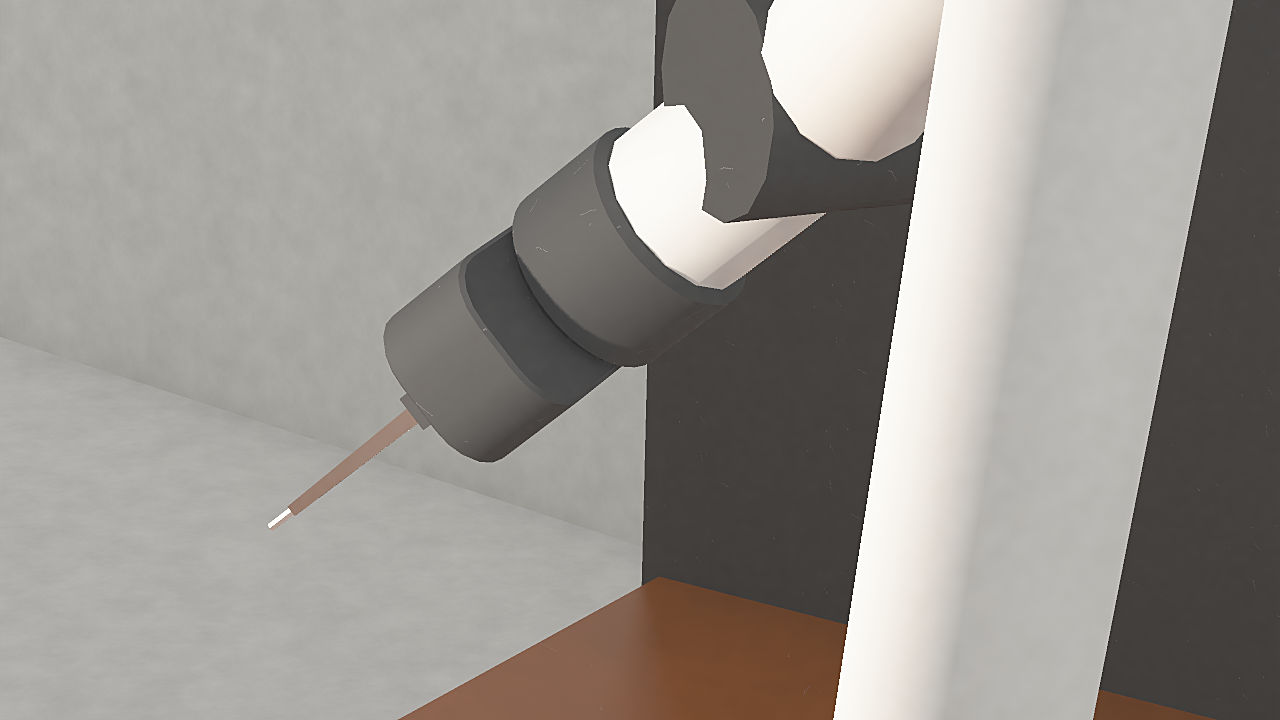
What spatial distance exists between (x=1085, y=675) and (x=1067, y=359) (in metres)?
0.084

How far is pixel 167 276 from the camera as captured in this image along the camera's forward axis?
5.248 metres

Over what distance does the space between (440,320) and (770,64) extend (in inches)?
5.54

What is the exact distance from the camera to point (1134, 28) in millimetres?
698

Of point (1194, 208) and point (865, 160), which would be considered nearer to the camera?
point (865, 160)

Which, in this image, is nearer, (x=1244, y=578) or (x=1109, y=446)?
(x=1109, y=446)

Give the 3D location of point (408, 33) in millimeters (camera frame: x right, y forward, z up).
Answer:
(-311, 4814, 438)

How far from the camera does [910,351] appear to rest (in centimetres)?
75.0

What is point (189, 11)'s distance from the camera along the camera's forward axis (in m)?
5.089

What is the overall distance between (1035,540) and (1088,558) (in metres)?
0.015

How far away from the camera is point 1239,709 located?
1945 millimetres

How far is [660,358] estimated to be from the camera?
6.883ft

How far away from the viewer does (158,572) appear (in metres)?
4.612

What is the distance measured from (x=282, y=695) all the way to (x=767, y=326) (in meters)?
2.287

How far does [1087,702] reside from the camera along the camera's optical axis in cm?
78.7

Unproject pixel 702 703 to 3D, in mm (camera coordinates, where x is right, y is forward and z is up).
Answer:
(34, 1959, -188)

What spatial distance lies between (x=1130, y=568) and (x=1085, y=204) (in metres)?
1.266

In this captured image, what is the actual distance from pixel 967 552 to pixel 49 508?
4.164m

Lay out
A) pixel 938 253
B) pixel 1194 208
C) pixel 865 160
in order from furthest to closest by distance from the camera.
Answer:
pixel 1194 208 → pixel 865 160 → pixel 938 253

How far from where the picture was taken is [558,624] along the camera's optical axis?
176.19 inches

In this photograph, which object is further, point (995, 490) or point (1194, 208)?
point (1194, 208)

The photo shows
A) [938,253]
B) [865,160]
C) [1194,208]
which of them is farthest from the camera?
[1194,208]

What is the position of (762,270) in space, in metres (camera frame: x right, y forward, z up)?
(0.070, 2.044, 0.051)
